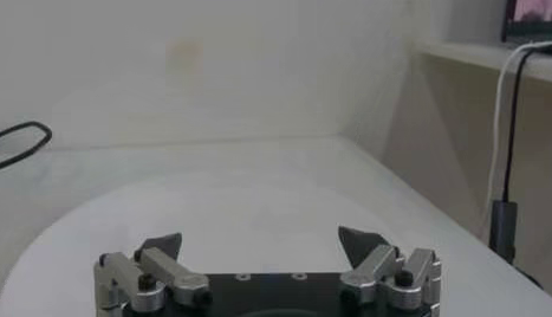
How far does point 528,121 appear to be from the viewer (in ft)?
2.48

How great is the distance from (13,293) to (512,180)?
84.7cm

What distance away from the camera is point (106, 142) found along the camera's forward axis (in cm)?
59.2

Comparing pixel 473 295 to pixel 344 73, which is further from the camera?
pixel 344 73

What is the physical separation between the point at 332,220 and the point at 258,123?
0.944 feet

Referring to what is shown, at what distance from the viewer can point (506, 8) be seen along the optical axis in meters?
0.60

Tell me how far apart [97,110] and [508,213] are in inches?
22.54

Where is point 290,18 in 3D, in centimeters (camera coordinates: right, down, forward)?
(2.1, -21.8, 60.4)

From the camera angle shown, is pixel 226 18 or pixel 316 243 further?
pixel 226 18

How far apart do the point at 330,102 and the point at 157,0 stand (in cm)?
32.1

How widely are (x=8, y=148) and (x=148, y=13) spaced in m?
0.29

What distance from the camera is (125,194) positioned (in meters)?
0.41

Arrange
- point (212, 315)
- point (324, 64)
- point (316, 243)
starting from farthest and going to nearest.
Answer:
1. point (324, 64)
2. point (316, 243)
3. point (212, 315)

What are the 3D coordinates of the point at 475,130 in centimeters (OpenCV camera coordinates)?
(38.2, -5.4, 77.9)

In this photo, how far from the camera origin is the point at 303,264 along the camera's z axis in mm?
354

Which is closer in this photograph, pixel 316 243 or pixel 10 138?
pixel 316 243

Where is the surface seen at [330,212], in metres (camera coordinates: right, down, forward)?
(0.056, 0.056, 0.414)

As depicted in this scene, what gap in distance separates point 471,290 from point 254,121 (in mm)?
405

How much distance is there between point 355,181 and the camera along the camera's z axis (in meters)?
0.53

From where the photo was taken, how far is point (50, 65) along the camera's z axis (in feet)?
1.75

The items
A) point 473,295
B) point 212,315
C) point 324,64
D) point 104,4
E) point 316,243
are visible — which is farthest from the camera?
point 324,64

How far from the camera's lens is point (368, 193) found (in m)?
0.50

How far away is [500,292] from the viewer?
1.107 ft
